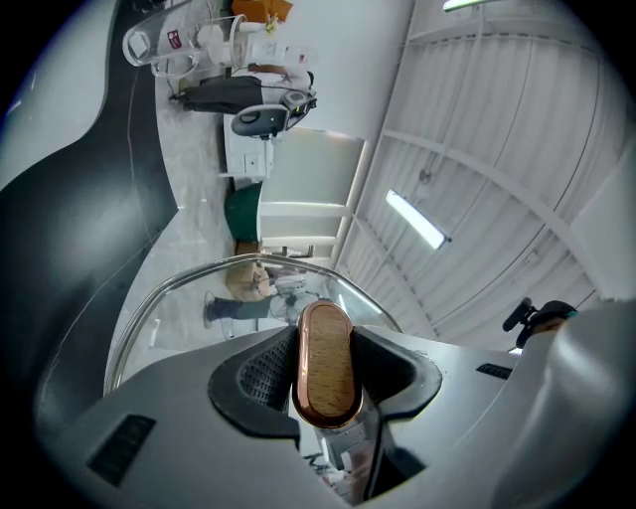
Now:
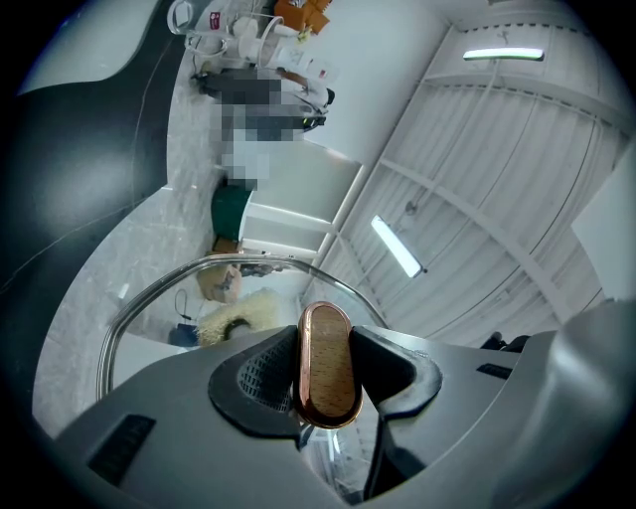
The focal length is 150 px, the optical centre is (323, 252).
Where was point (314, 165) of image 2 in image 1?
[316, 151]
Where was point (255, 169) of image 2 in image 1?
[258, 170]
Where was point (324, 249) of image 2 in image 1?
[342, 233]
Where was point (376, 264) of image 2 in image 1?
[397, 240]
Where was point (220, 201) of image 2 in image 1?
[232, 207]
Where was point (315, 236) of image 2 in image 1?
[331, 221]
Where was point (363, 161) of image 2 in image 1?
[365, 136]
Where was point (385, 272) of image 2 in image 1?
[408, 247]
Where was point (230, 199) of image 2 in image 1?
[241, 203]
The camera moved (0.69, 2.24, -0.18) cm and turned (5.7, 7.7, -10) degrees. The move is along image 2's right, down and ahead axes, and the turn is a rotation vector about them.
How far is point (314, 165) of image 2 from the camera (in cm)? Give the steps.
In image 1: (316, 151)
Lens distortion: too large to triangulate
Depth by eye ≈ 269.7 cm
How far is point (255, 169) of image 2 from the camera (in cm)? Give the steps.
In image 1: (258, 170)
Lens distortion: too large to triangulate
Depth by eye ≈ 199.1 cm
